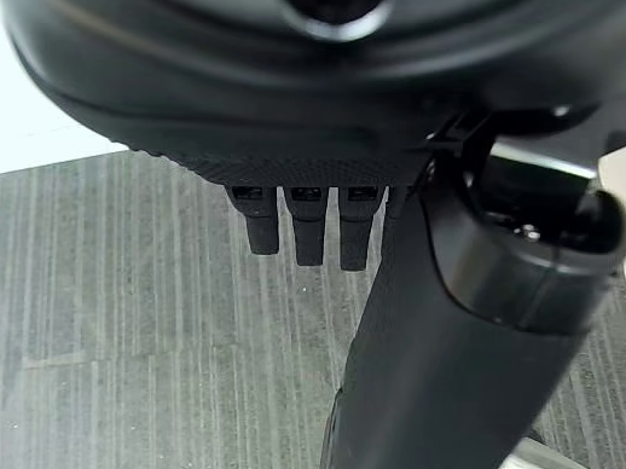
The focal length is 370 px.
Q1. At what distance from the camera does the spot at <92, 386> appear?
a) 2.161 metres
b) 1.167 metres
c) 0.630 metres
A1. c

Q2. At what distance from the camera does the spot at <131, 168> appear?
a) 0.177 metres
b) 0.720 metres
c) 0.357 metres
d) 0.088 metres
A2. b

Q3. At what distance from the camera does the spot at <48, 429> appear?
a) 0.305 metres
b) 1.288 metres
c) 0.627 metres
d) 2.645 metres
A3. c

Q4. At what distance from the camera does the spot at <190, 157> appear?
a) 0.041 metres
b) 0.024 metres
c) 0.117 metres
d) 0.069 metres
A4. d

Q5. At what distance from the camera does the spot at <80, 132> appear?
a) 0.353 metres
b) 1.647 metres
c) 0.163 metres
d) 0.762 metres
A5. d

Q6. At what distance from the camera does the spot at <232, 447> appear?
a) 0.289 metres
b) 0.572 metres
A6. b

